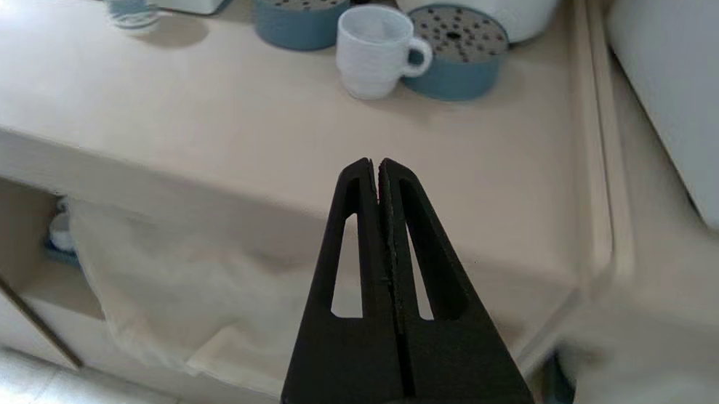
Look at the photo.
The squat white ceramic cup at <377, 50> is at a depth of 46 centimetres.
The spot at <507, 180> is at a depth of 45 centimetres.
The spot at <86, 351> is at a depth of 101 centimetres.
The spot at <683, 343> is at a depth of 40 centimetres.
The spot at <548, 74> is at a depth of 56 centimetres.
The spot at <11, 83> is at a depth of 48 centimetres.
